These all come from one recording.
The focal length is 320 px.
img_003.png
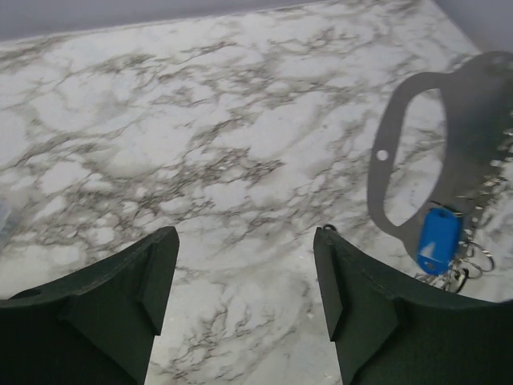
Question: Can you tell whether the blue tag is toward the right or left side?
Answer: right

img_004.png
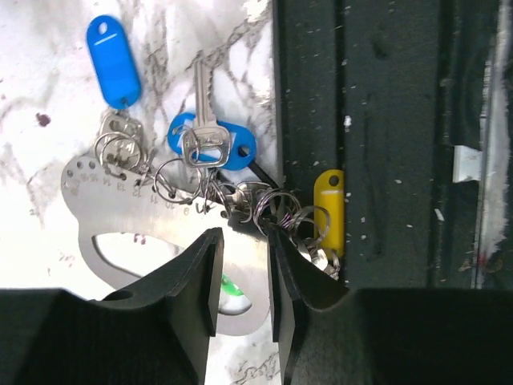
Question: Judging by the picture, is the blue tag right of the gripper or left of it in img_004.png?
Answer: left

